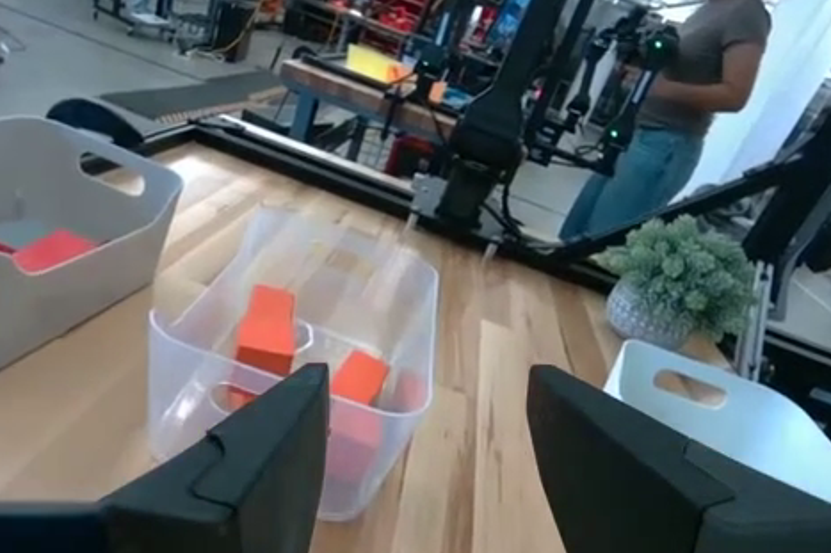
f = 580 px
To get my fingers lined up with the block at 59,246, which way and how far do I move sideways, in centimeters? Return JSON. Positive means right.
Answer: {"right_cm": -22.2}
Tell me how much farther the gripper must advance to line up with the block at 59,246. Give it in centimeters. Return JSON.
Answer: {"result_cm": 26.0}
